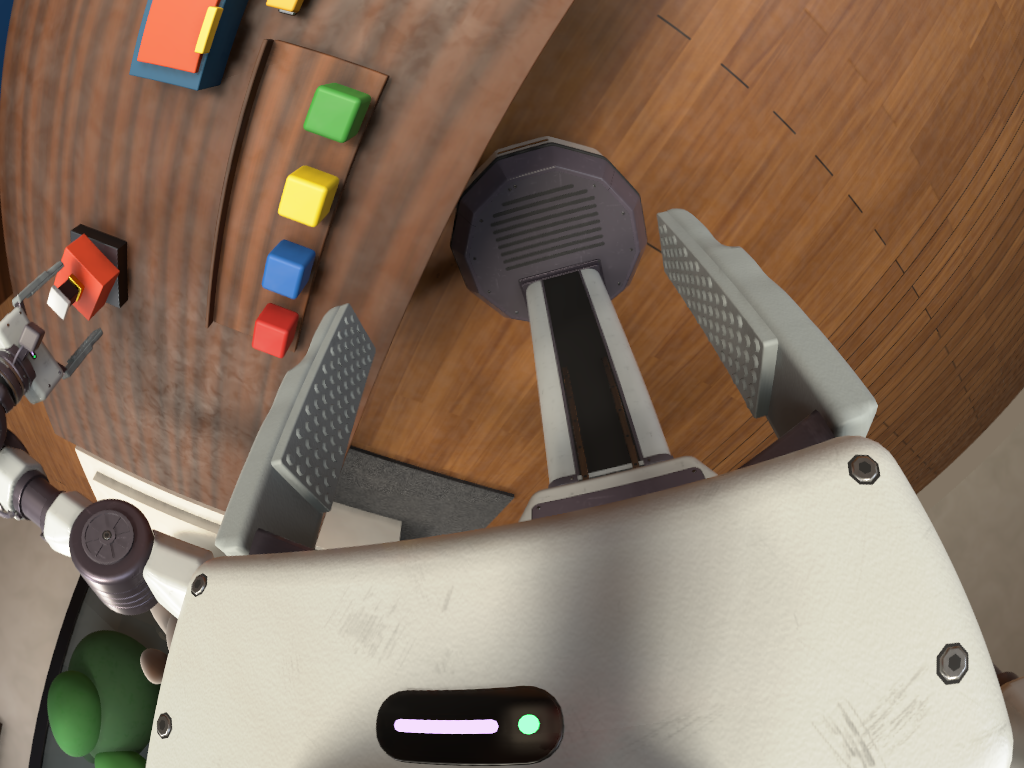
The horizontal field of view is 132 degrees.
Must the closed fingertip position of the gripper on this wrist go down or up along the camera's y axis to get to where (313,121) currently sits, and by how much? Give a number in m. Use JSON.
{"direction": "up", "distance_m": 0.221}

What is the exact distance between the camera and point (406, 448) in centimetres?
199.6

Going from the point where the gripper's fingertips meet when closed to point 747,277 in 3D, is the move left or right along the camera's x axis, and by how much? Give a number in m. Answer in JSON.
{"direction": "right", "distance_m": 0.056}

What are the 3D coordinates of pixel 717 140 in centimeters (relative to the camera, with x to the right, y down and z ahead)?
(63.5, -75.3, 113.4)

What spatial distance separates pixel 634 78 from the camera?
1.021 meters

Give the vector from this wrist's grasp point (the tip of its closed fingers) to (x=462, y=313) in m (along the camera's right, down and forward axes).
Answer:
(-0.170, -0.213, 1.393)

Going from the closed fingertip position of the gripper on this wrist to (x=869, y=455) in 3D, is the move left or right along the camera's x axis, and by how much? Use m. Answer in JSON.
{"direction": "right", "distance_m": 0.044}

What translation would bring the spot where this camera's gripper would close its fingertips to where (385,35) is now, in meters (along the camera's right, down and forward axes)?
(-0.127, -0.324, 0.203)

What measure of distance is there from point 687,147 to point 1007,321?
276.7cm

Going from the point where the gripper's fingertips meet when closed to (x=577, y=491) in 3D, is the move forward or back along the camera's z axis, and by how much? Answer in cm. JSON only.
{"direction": "forward", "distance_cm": 31.7}

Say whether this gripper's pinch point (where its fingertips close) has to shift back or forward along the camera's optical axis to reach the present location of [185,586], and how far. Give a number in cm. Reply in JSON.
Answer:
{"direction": "forward", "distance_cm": 15.6}

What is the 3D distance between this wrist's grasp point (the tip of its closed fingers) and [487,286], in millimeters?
1074

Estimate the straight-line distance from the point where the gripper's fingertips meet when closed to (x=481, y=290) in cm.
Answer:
108.2

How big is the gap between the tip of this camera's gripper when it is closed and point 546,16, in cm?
39.5

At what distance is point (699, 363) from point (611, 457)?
1.228 m

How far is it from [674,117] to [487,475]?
1733 mm

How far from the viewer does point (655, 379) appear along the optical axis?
5.835 feet

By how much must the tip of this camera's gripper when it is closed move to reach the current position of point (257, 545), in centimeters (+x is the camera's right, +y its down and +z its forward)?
(-5.1, 6.6, -6.4)

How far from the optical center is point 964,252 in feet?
4.311

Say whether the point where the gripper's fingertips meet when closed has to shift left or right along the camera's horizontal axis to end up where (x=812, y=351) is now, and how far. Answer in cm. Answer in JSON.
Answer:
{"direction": "right", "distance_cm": 5.7}
